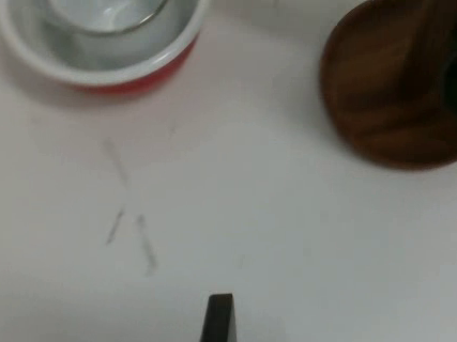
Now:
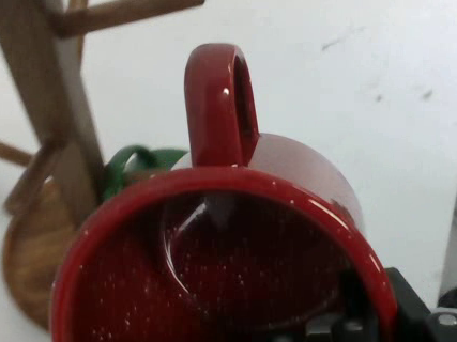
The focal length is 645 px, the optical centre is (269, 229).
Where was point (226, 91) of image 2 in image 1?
out of view
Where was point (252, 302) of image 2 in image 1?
out of view
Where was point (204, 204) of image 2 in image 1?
out of view
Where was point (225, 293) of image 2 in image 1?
out of view
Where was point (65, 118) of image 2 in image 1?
out of view
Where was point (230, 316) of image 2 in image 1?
out of view
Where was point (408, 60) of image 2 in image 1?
out of view
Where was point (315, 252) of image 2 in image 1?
out of view
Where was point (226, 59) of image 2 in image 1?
out of view
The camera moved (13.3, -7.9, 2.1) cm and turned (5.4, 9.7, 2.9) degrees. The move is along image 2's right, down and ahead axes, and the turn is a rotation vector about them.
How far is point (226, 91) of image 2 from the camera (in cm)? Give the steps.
Match in image 1: out of view, so can't triangulate
Estimated depth: about 16.8 cm
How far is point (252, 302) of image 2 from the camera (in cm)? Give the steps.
Match in image 1: out of view, so can't triangulate
Estimated depth: about 24.0 cm
